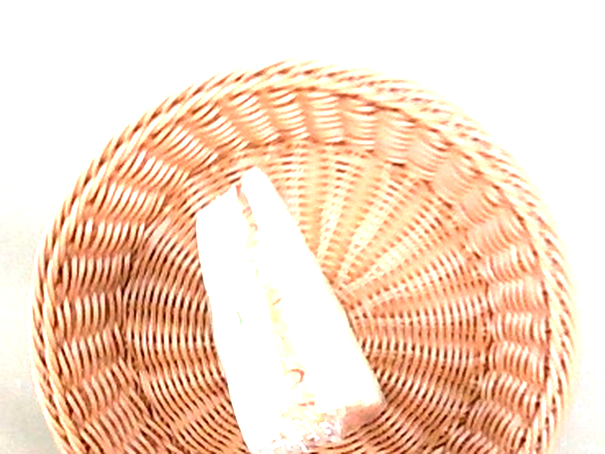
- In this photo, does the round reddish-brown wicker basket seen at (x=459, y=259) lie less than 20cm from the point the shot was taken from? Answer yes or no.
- no
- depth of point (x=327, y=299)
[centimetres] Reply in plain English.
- Point (x=327, y=299) has a depth from the camera of 30cm.
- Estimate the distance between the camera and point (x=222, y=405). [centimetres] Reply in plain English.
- The range from the camera to point (x=222, y=405) is 38cm.
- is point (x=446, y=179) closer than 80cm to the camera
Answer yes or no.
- yes
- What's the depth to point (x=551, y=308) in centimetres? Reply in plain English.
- Seen from the camera, point (x=551, y=308) lies at a depth of 32cm.
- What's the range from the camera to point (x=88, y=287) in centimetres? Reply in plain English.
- Relative to the camera, point (x=88, y=287) sits at a depth of 36cm.
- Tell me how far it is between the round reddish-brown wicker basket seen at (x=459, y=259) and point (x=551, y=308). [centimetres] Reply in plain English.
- The actual distance between the round reddish-brown wicker basket seen at (x=459, y=259) and point (x=551, y=308) is close to 6cm.
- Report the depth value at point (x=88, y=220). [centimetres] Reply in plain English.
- The distance between the camera and point (x=88, y=220) comes out to 34cm.
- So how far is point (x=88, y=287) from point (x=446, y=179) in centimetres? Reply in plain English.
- A string stretched from point (x=88, y=287) to point (x=446, y=179) would measure 21cm.
